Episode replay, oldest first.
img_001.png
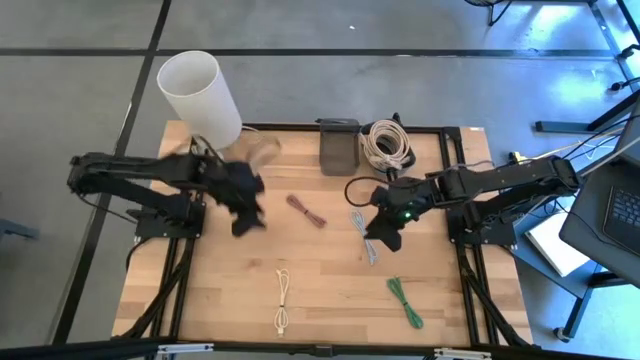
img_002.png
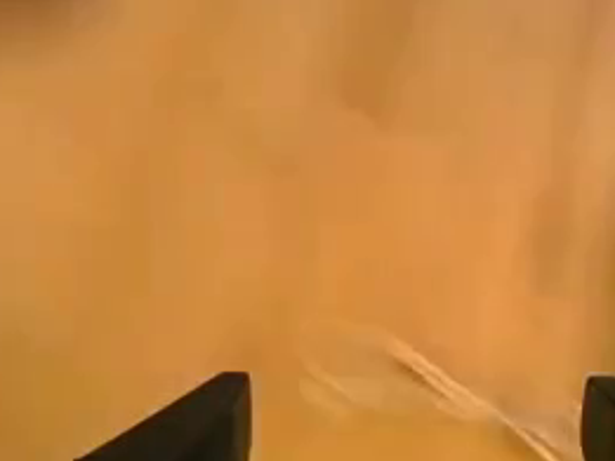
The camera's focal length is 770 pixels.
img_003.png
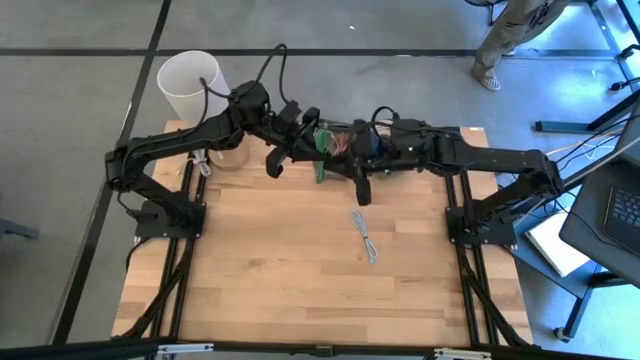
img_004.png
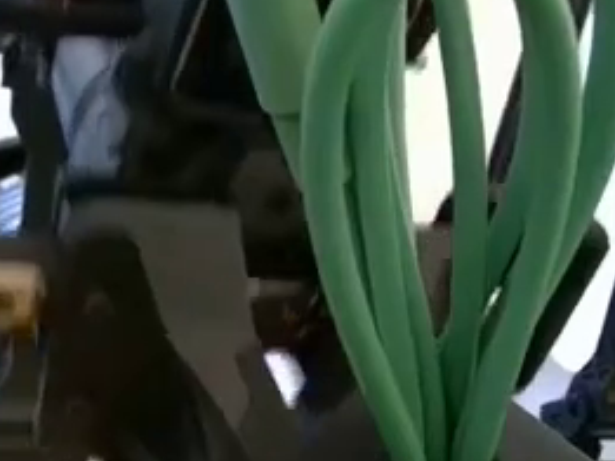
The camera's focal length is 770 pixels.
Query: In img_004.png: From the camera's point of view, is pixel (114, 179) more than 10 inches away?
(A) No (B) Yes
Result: A
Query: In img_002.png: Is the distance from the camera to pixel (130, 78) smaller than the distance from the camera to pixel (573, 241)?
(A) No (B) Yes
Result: B
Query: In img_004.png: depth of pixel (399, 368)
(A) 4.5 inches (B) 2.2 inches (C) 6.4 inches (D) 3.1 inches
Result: D
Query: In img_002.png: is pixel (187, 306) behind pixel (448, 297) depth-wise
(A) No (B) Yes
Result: A
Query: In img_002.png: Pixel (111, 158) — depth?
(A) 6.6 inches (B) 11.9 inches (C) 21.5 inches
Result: B
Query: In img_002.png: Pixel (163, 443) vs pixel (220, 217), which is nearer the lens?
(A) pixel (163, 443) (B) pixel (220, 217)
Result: A
